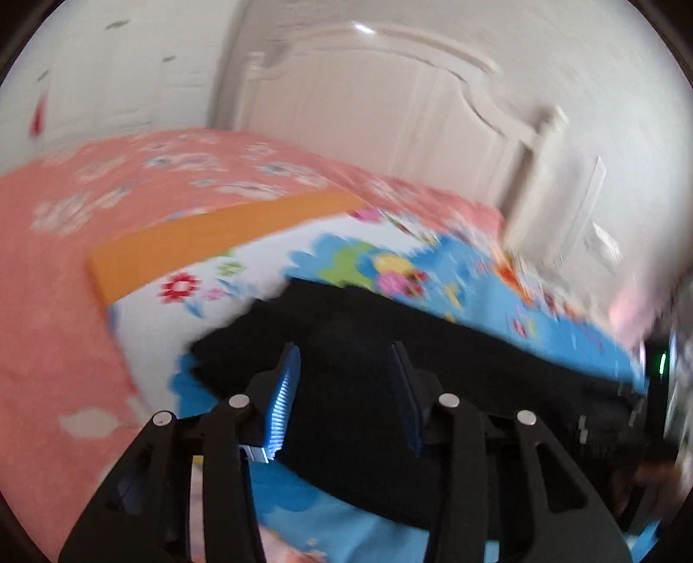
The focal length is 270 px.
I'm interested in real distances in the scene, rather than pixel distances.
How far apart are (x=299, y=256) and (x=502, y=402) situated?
0.284 metres

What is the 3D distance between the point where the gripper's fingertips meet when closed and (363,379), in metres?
0.052

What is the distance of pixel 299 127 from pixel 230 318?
1144 millimetres

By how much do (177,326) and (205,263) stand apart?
3.58 inches

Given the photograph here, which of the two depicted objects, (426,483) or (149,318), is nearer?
(426,483)

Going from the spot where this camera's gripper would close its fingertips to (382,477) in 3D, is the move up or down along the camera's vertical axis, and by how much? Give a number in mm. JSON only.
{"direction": "down", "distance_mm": 78}

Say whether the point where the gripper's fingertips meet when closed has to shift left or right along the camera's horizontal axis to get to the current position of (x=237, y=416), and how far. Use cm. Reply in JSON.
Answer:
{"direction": "left", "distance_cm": 3.1}

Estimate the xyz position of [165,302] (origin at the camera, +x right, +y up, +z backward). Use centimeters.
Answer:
(-16.7, -1.6, -20.8)

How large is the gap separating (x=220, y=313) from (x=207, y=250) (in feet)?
0.349

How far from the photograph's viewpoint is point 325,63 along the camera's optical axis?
876mm

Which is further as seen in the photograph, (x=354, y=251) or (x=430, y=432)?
(x=354, y=251)

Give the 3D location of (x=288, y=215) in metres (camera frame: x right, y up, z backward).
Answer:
(-0.095, 0.117, -0.432)

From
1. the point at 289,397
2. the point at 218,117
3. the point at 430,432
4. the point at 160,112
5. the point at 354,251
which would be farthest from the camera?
the point at 218,117

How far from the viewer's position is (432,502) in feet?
0.376

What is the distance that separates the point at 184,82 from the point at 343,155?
1223 millimetres

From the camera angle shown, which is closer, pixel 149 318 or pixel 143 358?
pixel 143 358

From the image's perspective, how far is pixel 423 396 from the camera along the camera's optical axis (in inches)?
3.09

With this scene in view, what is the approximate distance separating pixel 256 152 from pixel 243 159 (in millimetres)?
134

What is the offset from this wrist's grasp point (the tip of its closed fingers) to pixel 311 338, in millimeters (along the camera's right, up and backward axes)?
(-24, -3, -59)

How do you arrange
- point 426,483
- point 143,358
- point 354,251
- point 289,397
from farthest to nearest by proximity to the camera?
point 354,251
point 143,358
point 426,483
point 289,397

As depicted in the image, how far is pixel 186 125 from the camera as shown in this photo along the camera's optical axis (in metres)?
1.308

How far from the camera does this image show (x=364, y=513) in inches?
4.66

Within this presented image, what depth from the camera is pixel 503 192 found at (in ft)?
2.486

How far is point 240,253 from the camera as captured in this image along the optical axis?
0.984 ft

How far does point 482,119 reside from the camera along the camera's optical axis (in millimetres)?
693

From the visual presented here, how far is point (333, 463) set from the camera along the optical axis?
0.434ft

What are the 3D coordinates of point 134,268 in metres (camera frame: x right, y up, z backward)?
(-0.231, 0.019, -0.228)
